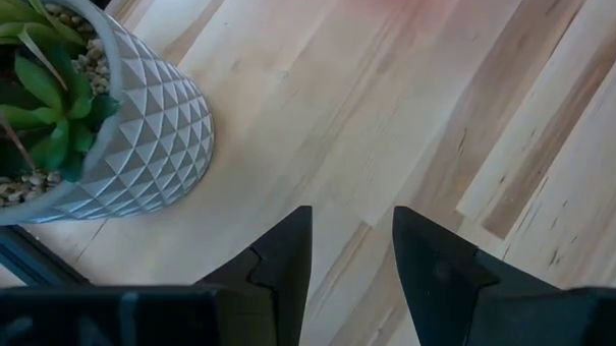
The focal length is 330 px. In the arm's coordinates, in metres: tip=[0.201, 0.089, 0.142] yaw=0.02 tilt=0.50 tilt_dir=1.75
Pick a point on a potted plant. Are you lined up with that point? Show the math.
Potted plant: at (123, 132)
Going straight down, the gripper lands at: (359, 217)
Gap right in the image ≈ -0.120 m
Gap up in the image ≈ 0.044 m
Image right, in the arm's axes = (cos(yaw), sin(yaw)) = (cos(0.02), sin(0.02)) = (1.000, 0.020)
Image up, in the arm's axes = (-sin(yaw), cos(yaw)) = (-0.020, 1.000)
Move = gap right * image right + gap up * image up = -0.120 * (1.000, 0.020) + 0.044 * (-0.020, 1.000) = (-0.121, 0.042) m
Goal = tip + move = (0.201, 0.089) + (-0.121, 0.042) = (0.080, 0.131) m
Distance to move = sqrt((-0.121)^2 + 0.042^2) = 0.128 m
Lined up (within 0.02 m)? 0.128 >= 0.02, so no
